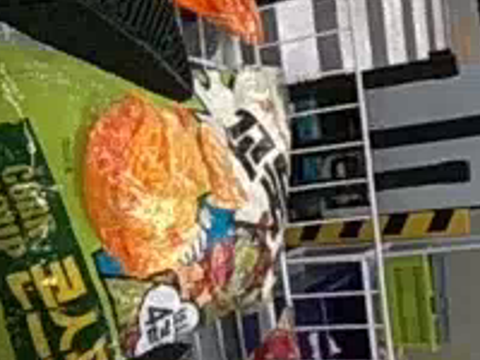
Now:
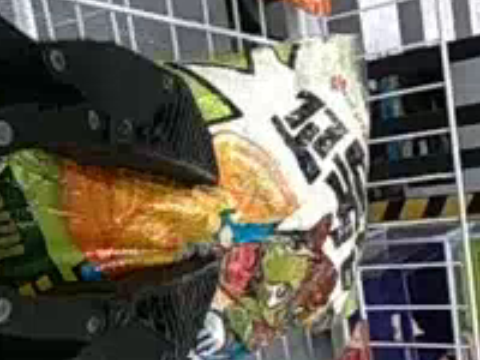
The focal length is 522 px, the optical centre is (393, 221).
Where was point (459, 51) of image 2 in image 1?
[376, 79]
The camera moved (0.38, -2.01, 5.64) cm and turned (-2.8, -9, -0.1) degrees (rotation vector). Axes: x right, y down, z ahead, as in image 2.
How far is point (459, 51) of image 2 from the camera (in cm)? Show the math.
Same point in image 1: (376, 79)
Lens distortion: small
Without the rotation = (376, 79) rotated by (2.8, 9, 0.1) degrees = (459, 50)
Shift in y = 50 - 51 = -1 px, too small to triangulate
Depth by eye ~ 148.8 cm
